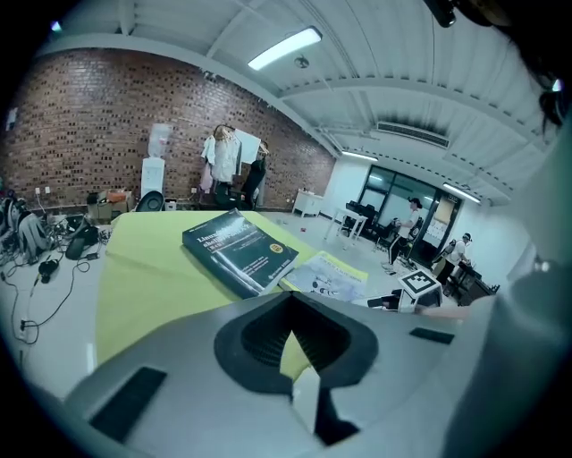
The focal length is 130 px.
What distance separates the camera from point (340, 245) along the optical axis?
302.9 cm

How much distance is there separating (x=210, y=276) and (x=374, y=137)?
3.805 m

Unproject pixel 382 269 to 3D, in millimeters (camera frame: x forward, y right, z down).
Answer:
(2521, 2090, 919)

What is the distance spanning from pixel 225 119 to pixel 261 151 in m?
0.922

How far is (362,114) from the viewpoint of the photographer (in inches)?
86.28

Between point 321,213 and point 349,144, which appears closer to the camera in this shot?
point 349,144

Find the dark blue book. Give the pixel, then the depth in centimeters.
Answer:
(239, 250), 30.0 centimeters

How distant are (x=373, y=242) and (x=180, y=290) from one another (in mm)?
5076

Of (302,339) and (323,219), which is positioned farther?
(323,219)

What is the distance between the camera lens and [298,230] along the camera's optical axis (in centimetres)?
307.9

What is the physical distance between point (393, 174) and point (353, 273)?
5720 mm

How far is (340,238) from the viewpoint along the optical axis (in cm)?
349.7

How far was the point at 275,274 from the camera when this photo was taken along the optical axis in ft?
0.913

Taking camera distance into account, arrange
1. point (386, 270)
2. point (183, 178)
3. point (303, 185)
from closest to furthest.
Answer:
point (183, 178) → point (386, 270) → point (303, 185)

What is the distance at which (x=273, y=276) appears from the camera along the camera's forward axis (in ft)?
0.886

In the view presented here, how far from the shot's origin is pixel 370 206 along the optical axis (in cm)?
447.5

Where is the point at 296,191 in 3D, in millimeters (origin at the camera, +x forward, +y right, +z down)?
(4168, 286, -1132)

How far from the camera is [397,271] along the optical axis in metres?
2.622
